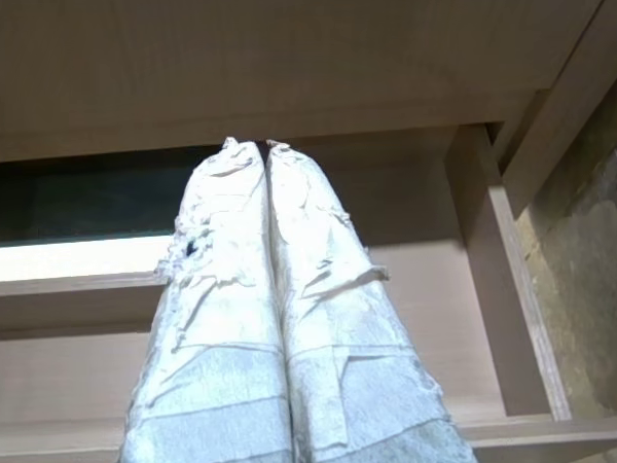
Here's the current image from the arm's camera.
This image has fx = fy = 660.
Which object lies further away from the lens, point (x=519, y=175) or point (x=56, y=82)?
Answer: point (x=519, y=175)
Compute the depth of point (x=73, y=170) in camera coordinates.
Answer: 890 mm
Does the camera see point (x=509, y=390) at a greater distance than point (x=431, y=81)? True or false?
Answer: true
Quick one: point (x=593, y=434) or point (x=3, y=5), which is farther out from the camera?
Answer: point (x=593, y=434)
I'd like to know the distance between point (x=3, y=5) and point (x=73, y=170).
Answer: 424 mm
